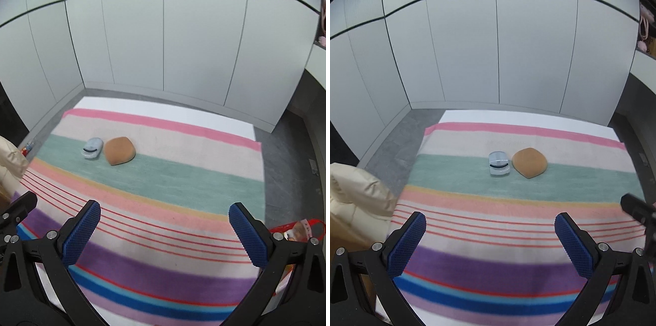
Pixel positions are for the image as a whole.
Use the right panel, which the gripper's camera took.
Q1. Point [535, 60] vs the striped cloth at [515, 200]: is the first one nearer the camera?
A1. nope

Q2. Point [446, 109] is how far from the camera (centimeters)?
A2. 128.4

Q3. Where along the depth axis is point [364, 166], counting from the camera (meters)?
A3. 0.901

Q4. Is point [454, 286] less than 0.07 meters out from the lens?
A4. nope

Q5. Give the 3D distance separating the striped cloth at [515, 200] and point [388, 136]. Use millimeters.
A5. 1310

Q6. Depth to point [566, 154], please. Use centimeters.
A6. 31.9

